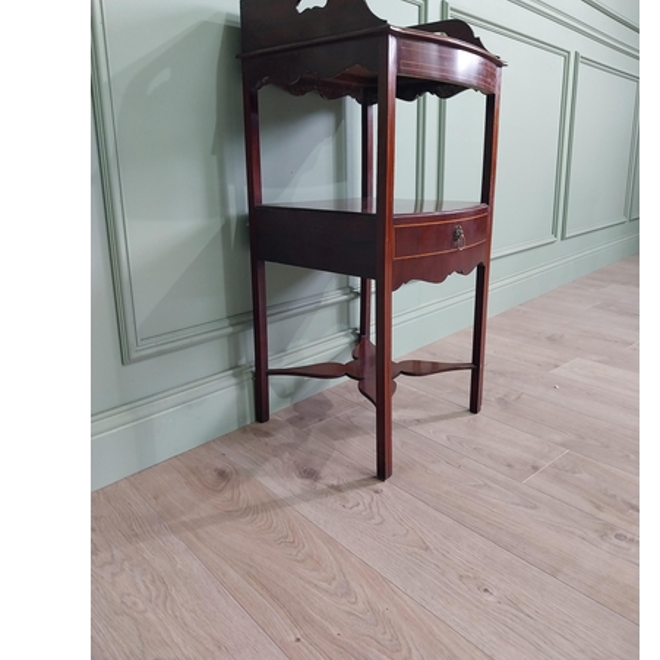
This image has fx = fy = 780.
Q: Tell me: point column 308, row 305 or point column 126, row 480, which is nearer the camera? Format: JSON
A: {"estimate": "point column 126, row 480"}
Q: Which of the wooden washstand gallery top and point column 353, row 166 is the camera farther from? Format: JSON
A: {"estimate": "point column 353, row 166"}
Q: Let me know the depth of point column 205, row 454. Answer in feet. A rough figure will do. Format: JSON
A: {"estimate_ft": 5}
